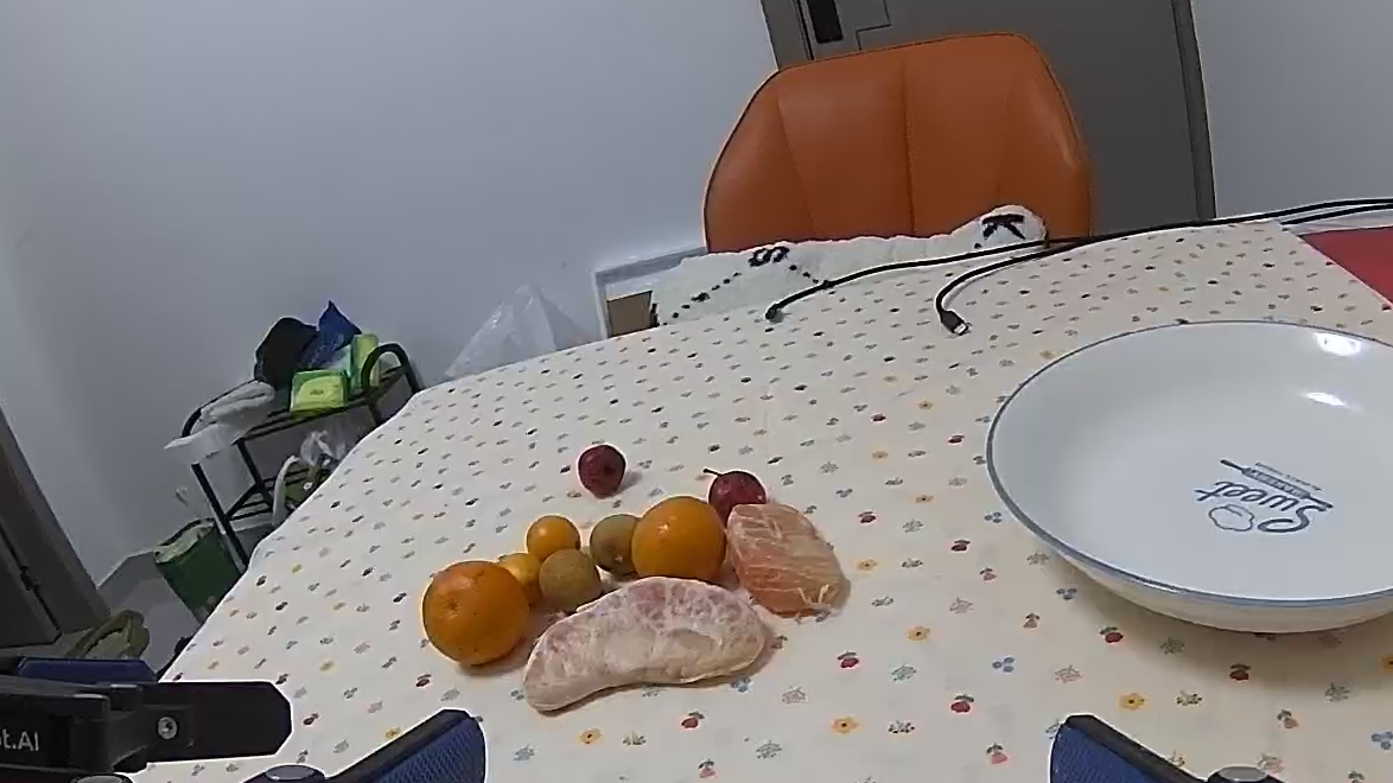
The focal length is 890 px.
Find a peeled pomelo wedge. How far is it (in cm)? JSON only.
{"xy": [644, 644], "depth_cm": 31.4}
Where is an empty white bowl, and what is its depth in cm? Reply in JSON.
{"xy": [1260, 471], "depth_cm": 31.9}
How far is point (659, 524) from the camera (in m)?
0.35
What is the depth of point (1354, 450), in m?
0.30
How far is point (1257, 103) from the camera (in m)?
1.35
